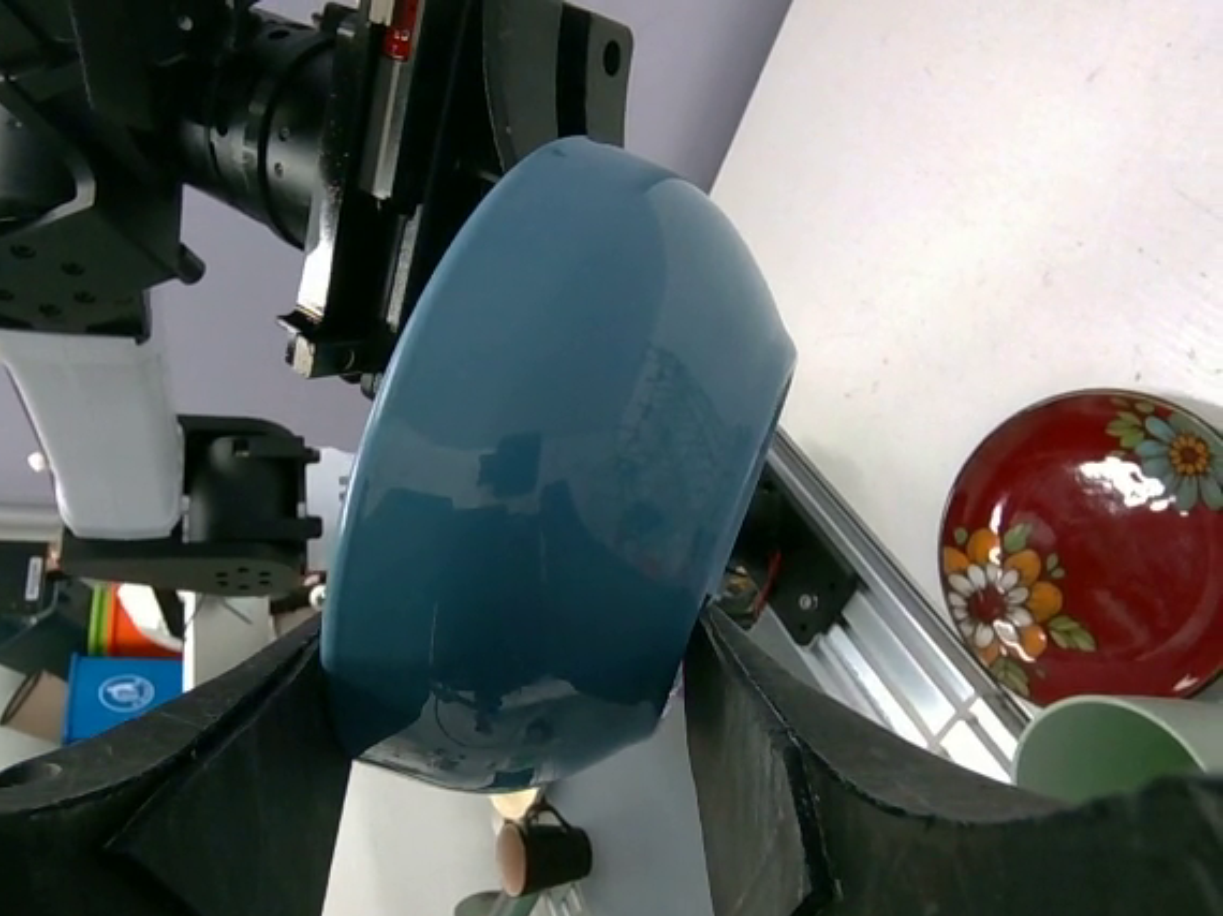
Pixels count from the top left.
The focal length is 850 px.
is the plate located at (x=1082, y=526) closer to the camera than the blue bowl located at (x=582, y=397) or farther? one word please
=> farther
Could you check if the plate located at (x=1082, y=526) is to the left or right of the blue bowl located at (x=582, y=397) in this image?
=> right
